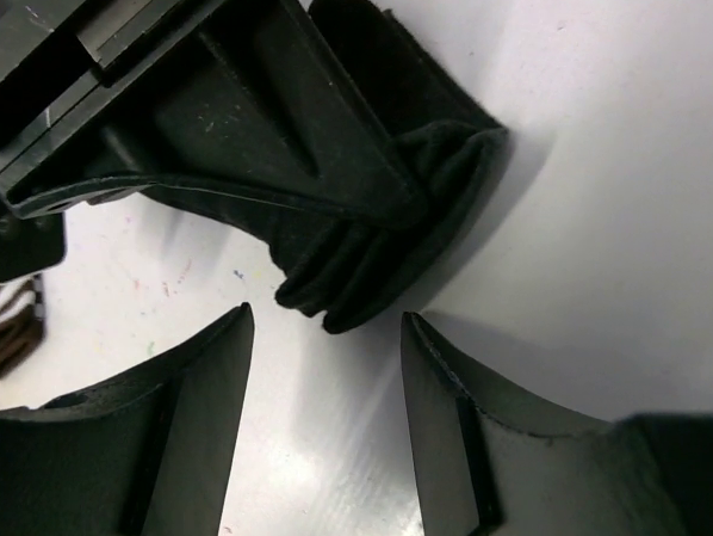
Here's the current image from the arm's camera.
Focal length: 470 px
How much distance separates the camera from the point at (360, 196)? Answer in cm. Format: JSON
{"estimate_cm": 13.5}
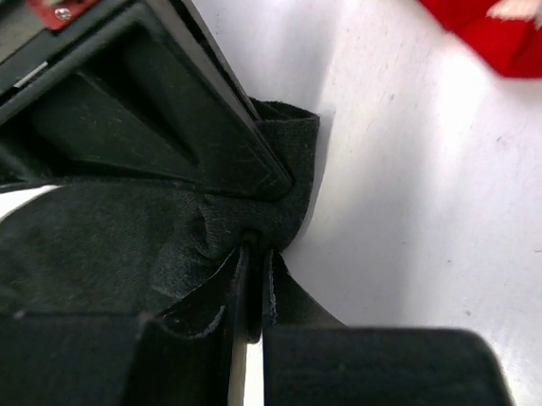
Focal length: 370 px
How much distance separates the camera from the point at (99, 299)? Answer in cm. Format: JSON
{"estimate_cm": 17.7}
